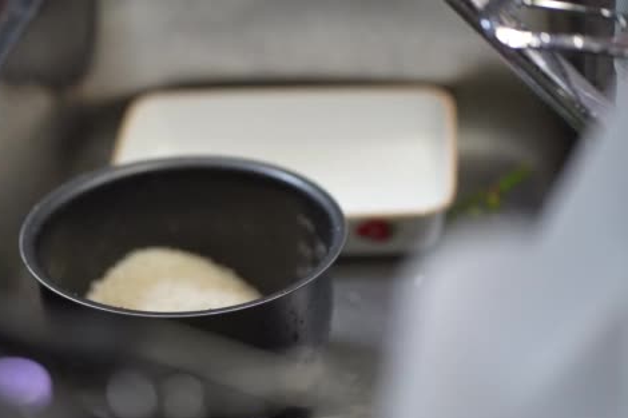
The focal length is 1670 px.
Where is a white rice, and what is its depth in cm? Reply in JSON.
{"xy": [170, 283], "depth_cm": 86.4}
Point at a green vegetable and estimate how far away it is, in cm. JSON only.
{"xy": [491, 194], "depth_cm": 105.1}
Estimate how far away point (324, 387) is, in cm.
84.7
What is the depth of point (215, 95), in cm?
113.2
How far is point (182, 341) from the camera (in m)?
0.77
